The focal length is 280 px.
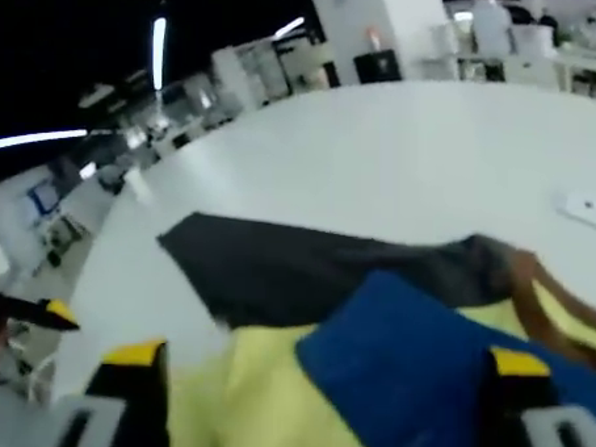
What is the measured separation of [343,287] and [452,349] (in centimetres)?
9.4

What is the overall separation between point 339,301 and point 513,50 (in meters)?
2.265

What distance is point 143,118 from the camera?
4.402 m

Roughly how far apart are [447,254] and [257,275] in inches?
6.44

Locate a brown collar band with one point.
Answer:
[566,314]

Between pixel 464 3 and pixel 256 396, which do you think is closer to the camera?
pixel 256 396

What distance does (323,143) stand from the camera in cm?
52.6

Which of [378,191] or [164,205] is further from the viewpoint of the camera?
[164,205]

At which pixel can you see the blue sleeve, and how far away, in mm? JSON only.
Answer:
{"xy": [441, 379], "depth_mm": 112}

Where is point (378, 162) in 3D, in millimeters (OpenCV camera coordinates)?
(115, -87, 373)

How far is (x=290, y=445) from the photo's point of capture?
112mm

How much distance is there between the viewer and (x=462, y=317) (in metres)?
0.136

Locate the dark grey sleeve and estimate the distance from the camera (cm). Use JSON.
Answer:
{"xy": [282, 262], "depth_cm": 25.4}

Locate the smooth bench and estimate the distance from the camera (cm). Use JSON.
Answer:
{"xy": [441, 162], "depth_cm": 31.5}

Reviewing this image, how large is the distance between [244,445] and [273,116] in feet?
3.682

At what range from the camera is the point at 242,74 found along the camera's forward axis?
5.066m

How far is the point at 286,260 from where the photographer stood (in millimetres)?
254

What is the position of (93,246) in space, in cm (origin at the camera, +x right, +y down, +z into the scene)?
(-52.3, 5.9, 55.7)

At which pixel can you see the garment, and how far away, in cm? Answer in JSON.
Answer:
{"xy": [282, 446], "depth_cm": 11.2}

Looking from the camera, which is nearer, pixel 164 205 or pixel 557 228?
pixel 557 228

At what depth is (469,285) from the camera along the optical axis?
15.1 centimetres

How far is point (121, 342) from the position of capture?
0.233 meters
